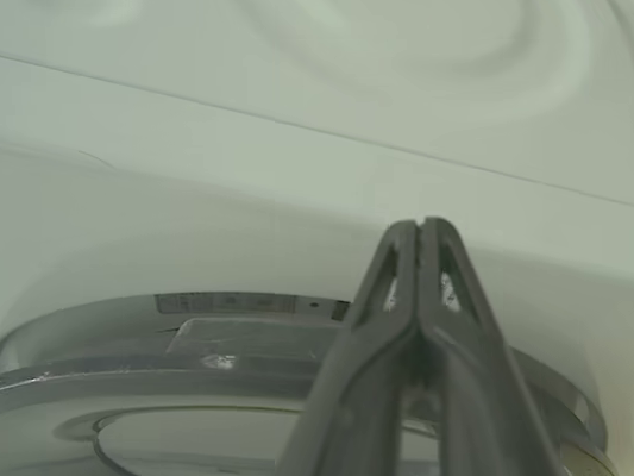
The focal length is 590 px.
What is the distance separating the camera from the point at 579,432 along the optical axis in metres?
0.343

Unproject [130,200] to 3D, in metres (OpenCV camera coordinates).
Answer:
(-0.081, -0.017, 0.280)

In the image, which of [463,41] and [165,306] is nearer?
[165,306]

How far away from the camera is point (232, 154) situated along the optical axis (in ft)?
0.903

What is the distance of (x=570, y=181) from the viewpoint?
1.020 ft

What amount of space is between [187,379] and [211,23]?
0.596 ft

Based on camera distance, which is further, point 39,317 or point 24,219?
point 39,317

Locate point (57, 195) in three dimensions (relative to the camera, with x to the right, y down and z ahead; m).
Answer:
(-0.112, -0.020, 0.283)

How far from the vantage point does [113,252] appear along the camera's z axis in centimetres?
31.3

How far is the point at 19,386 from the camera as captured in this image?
342 mm

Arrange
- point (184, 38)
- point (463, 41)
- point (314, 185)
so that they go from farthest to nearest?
1. point (463, 41)
2. point (184, 38)
3. point (314, 185)

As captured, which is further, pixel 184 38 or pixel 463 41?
pixel 463 41

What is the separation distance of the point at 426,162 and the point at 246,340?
0.410ft

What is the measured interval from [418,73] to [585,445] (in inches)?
9.41

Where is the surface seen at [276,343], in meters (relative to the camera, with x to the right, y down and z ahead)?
(-0.018, 0.051, 0.308)

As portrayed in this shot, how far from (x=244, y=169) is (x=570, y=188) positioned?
17.3cm

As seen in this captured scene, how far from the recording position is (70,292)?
345 mm

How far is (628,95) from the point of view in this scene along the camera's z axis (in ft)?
1.233

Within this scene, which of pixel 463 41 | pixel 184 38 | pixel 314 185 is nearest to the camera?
pixel 314 185

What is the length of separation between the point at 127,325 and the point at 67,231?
61mm

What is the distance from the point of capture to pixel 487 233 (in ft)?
0.909

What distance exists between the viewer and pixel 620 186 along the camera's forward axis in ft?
1.040

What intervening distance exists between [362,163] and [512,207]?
7.9 centimetres
